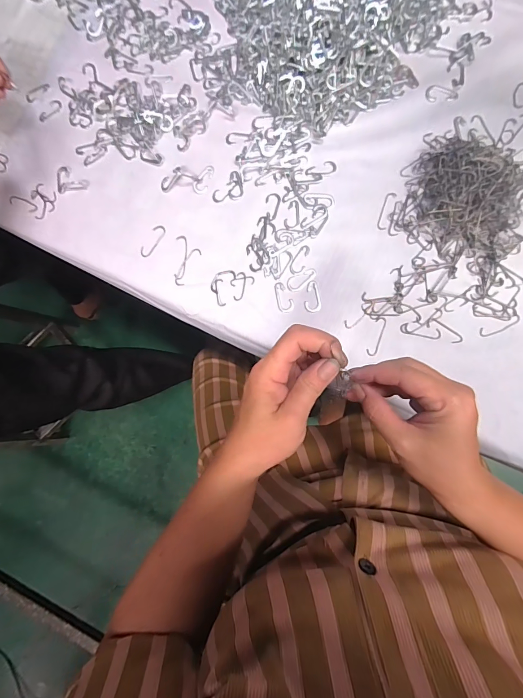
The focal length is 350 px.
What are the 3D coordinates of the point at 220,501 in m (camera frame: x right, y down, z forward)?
(-0.032, 0.120, 0.275)

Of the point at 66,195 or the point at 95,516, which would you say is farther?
the point at 95,516

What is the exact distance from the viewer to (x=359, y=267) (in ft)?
1.33

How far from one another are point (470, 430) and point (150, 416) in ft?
3.68

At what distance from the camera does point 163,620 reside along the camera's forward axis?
0.889 ft

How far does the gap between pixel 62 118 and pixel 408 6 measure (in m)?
0.46

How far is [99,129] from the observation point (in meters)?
0.46

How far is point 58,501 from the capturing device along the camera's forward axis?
1222 mm

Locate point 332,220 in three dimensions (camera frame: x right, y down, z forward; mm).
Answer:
(84, -151, 413)

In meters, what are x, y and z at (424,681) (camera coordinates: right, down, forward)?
(0.084, 0.170, 0.179)

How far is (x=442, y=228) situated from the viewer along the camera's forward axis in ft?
1.29

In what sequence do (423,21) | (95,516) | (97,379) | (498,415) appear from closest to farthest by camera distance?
(498,415) < (423,21) < (97,379) < (95,516)

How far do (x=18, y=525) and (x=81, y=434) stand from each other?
399mm

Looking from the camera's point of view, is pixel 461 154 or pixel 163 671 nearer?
pixel 163 671

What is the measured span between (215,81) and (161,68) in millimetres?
78

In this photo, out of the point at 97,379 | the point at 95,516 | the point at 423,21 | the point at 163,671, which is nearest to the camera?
the point at 163,671

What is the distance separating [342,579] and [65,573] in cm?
133.0

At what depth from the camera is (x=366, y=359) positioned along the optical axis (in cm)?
38.9

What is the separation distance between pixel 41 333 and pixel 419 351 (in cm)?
117.0

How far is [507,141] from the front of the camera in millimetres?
402

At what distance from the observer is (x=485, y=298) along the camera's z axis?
0.38m

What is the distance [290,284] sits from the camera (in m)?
0.41

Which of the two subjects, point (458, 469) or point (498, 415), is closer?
point (458, 469)
